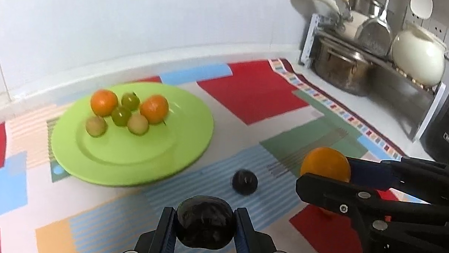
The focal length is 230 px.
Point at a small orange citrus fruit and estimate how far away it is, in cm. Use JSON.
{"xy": [154, 108], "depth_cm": 28.5}
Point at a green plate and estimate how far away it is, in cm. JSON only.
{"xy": [119, 157], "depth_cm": 25.6}
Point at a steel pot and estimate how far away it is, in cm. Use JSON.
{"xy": [345, 68], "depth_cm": 46.6}
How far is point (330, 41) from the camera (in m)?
0.468
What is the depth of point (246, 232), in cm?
9.4
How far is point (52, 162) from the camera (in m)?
0.243
